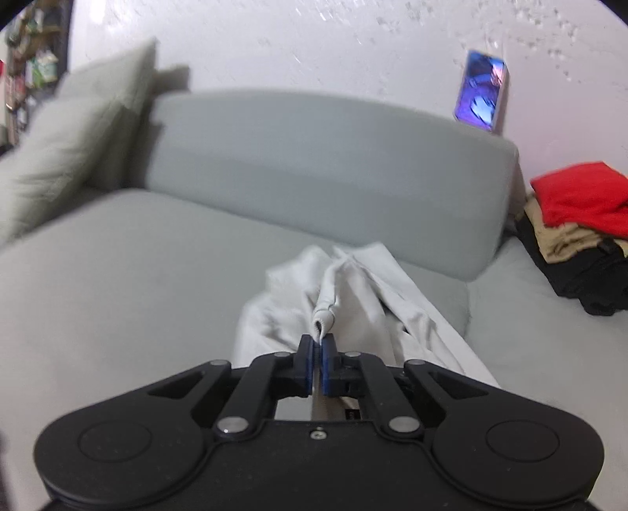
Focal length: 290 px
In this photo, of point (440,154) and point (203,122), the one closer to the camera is point (440,154).
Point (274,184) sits 0.499 m from the camera.
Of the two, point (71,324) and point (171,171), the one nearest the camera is point (71,324).
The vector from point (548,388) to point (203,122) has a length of 0.724 m.
